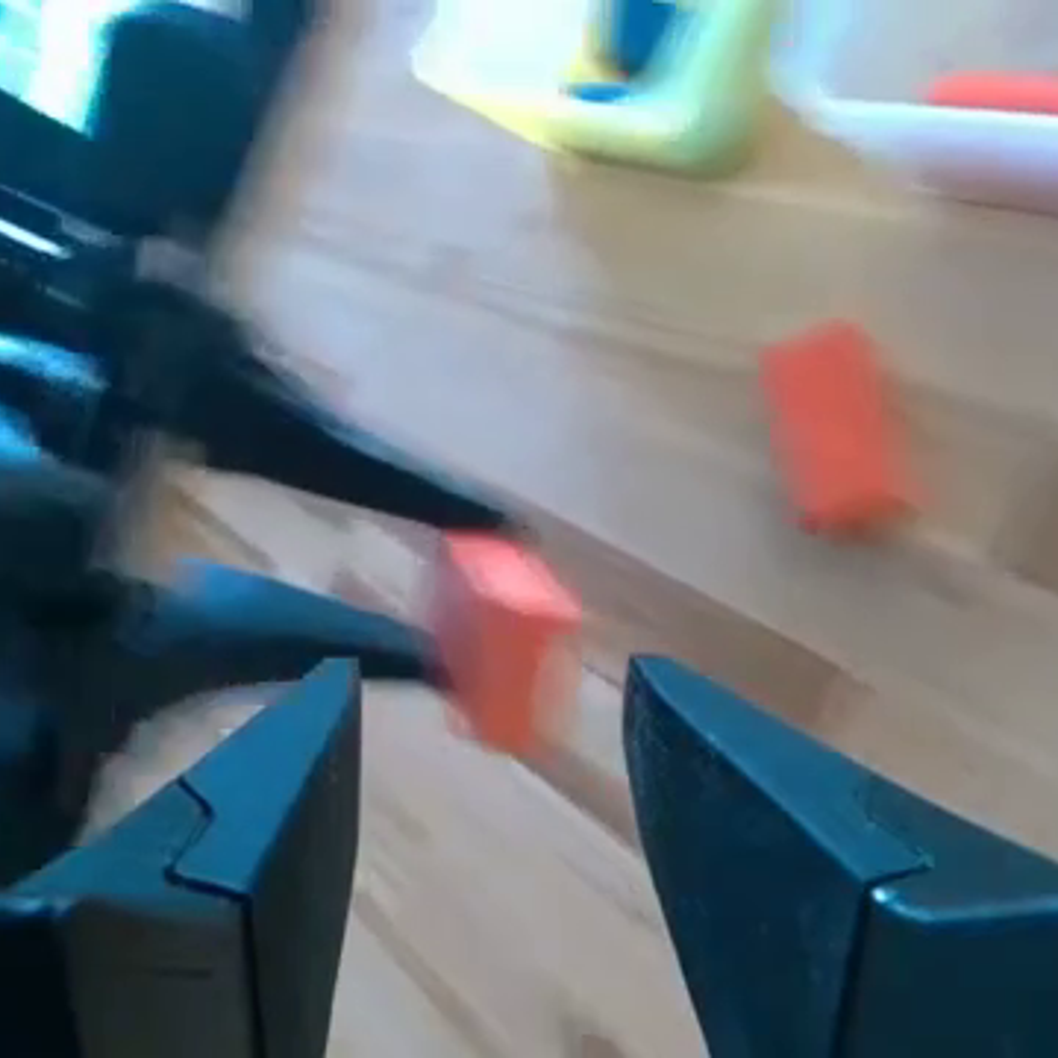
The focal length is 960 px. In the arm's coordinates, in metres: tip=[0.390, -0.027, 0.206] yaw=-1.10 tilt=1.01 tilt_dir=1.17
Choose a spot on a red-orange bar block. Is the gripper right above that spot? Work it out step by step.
Red-orange bar block: at (836, 430)
Spot straight below the gripper: (1026, 795)
Error right in the image ≈ -0.027 m
Error up in the image ≈ 0.109 m
Image right, in the arm's axes = (cos(yaw), sin(yaw)) = (cos(-1.10), sin(-1.10)) = (0.454, -0.891)
Image up, in the arm's axes = (-sin(yaw), cos(yaw)) = (0.891, 0.454)
Move = error right * image right + error up * image up = -0.027 * (0.454, -0.891) + 0.109 * (0.891, 0.454) = (0.085, 0.074) m
Goal = tip + move = (0.390, -0.027) + (0.085, 0.074) = (0.475, 0.047) m
Distance to move = sqrt(0.085^2 + 0.074^2) = 0.113 m
Lined up (within 0.02 m)? 0.113 >= 0.02, so no
